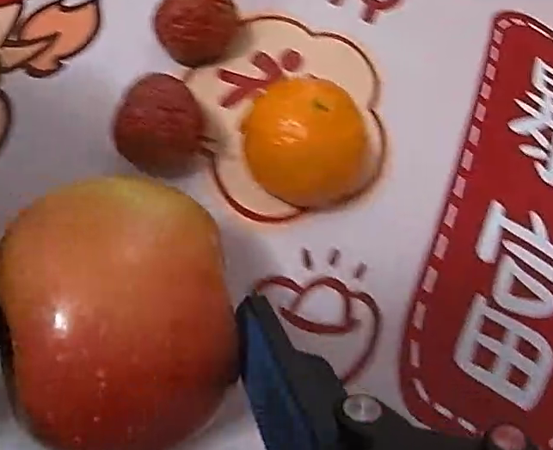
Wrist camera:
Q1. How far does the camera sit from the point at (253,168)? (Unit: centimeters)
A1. 16.5cm

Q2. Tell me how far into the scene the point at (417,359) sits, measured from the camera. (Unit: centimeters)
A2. 16.7cm

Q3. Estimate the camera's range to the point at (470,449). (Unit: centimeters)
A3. 8.1cm

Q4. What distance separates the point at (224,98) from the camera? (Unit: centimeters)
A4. 18.9cm

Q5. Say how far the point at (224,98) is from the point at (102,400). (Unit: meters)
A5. 0.127m

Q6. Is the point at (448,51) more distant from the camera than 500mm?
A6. No

